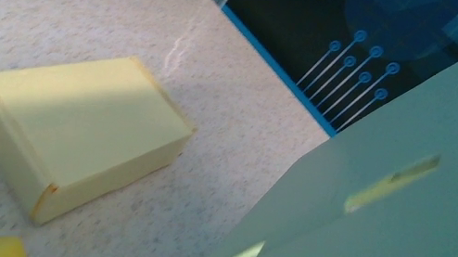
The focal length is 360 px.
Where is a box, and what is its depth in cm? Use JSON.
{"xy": [71, 132], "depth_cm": 25.5}
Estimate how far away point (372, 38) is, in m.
0.569
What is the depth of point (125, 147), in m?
0.273
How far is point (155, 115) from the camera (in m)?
0.315
